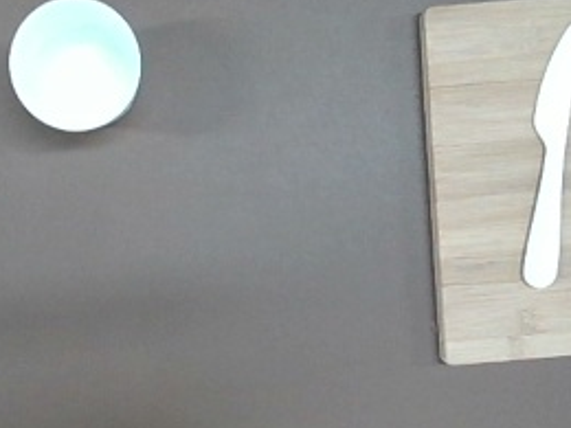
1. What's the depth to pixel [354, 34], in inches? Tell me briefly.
Pixel [354, 34] sits 23.1 in from the camera.
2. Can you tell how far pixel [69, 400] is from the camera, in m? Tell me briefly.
Pixel [69, 400] sits 0.575 m from the camera.
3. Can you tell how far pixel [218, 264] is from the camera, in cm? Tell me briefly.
Along the camera's viewing axis, pixel [218, 264] is 58.2 cm out.
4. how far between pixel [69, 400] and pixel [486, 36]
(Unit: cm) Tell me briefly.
Going straight from pixel [69, 400] to pixel [486, 36] covers 37.3 cm.
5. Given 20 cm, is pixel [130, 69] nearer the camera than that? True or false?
false
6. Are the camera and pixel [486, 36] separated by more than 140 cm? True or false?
false
